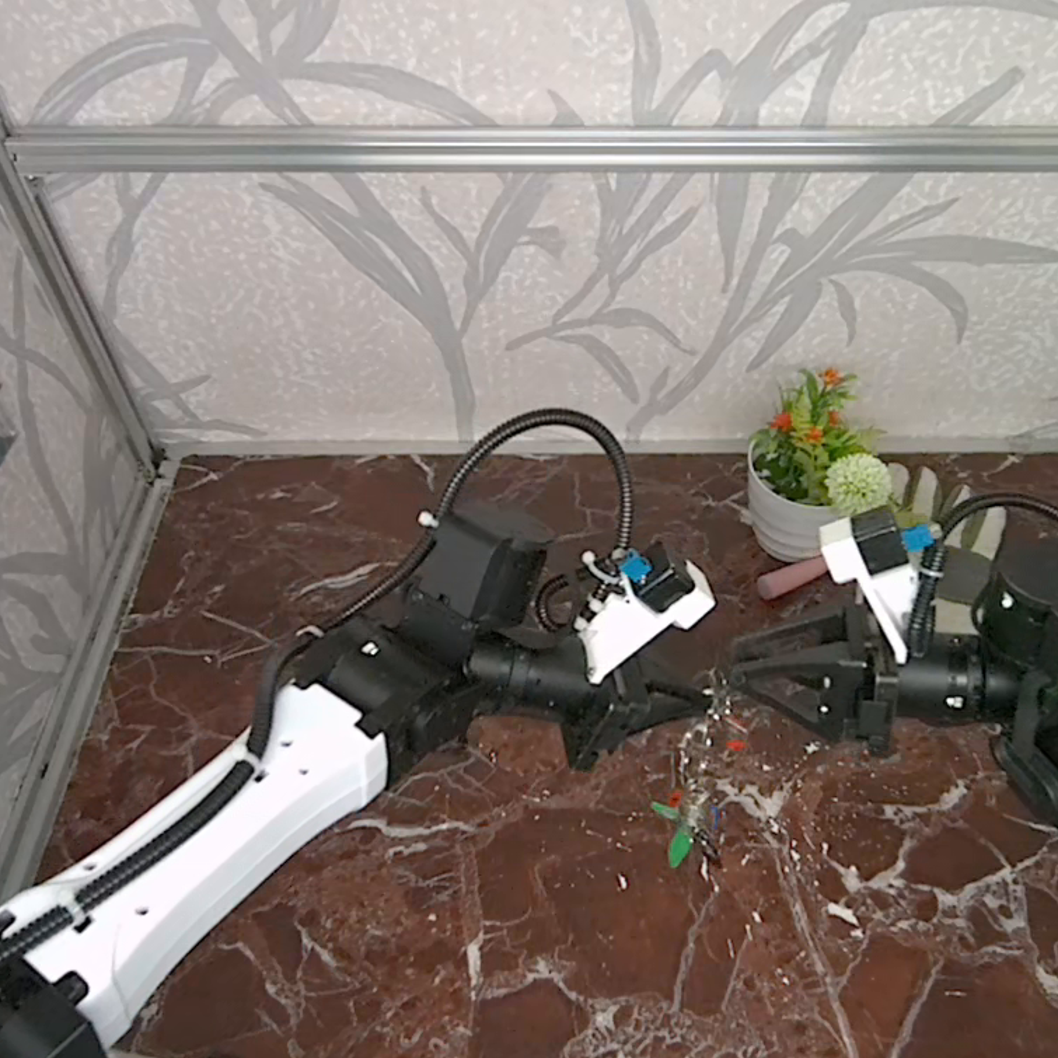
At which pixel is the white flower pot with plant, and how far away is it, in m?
(809, 467), 1.030 m
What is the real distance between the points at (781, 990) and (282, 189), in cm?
87.0
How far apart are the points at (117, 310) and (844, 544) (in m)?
0.875
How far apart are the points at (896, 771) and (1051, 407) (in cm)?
54.1
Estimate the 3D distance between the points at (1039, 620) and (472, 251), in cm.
71.5
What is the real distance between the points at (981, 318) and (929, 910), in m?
0.643
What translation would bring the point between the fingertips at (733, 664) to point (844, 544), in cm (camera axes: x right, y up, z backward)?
5.8, 8.1, 6.7
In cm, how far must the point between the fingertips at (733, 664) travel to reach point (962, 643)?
14.7
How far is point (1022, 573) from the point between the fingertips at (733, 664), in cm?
19.1
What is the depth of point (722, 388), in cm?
122.9
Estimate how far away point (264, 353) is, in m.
1.176
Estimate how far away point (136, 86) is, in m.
0.942
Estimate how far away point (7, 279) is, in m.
1.010
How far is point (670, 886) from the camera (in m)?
0.898
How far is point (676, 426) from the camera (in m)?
1.268
